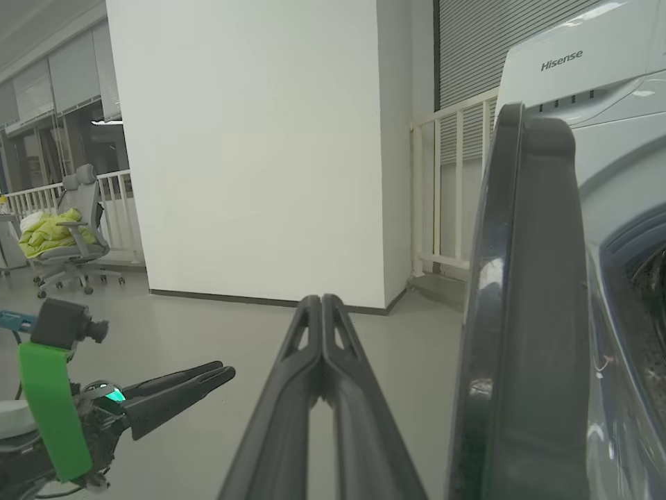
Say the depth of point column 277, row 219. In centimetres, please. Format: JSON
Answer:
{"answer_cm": 165.4}
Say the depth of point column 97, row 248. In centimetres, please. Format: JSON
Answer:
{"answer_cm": 246.6}
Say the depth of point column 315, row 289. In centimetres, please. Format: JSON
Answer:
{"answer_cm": 164.1}
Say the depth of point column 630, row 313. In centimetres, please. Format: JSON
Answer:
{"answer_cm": 38.1}
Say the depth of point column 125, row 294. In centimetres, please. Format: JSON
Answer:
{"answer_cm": 220.9}
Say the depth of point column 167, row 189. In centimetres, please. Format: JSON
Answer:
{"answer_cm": 189.7}
